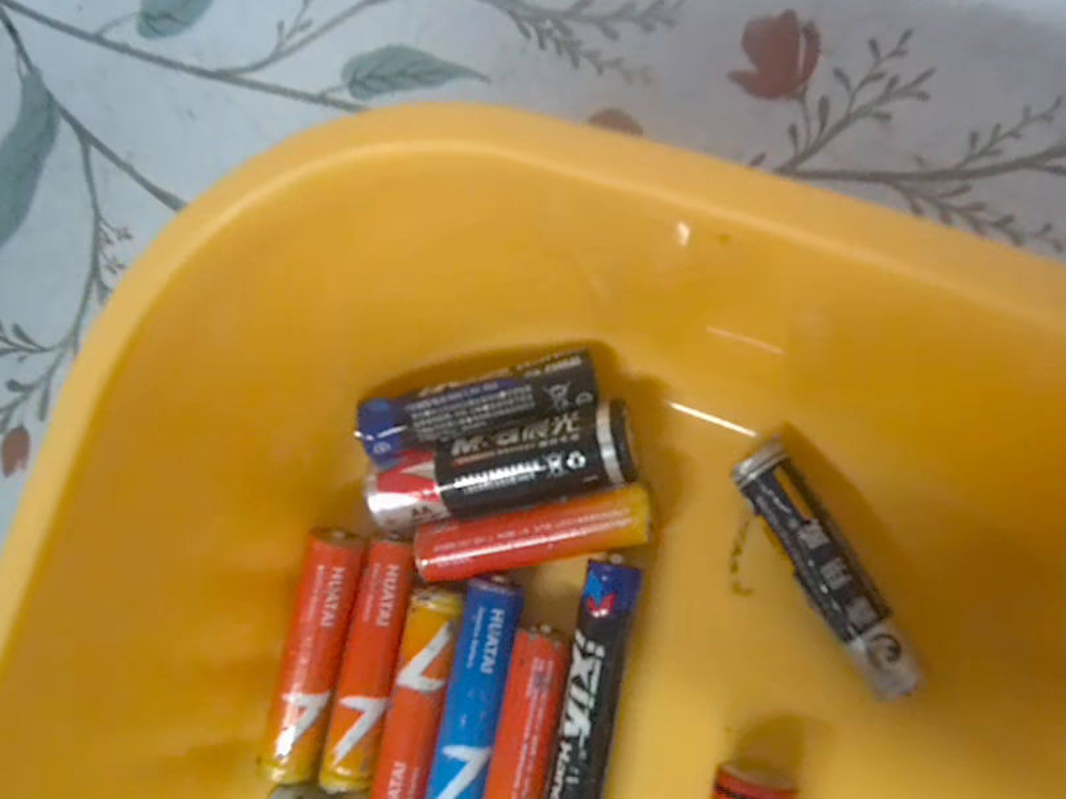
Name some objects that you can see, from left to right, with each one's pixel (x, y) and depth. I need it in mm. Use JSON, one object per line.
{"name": "orange battery", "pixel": [297, 729], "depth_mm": 164}
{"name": "orange battery", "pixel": [360, 706], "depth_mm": 163}
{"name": "black battery", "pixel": [533, 461], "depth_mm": 153}
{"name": "black battery", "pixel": [564, 381], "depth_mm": 154}
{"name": "orange battery", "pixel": [617, 519], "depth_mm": 152}
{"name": "black battery", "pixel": [822, 561], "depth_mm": 145}

